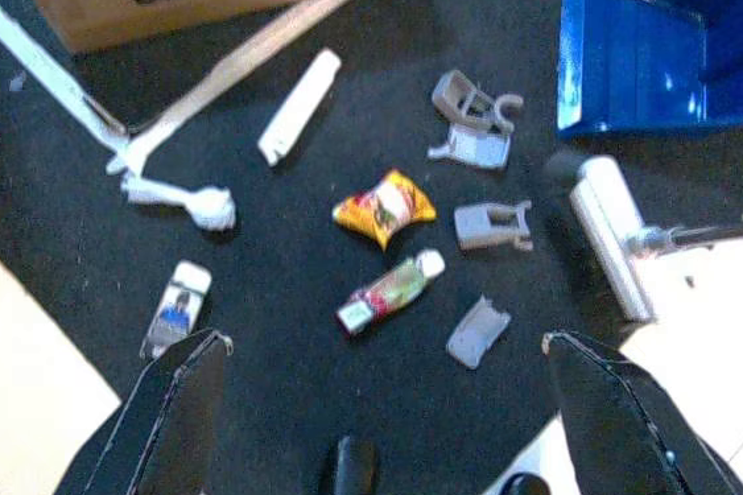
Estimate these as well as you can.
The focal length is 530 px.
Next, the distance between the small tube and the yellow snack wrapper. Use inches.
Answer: 4.3 inches.
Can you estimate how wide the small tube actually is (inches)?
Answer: 1.9 inches.
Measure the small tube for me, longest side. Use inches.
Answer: 6.3 inches.
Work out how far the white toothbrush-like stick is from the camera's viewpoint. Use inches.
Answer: 27.0 inches.
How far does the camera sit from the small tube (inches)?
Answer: 26.9 inches.
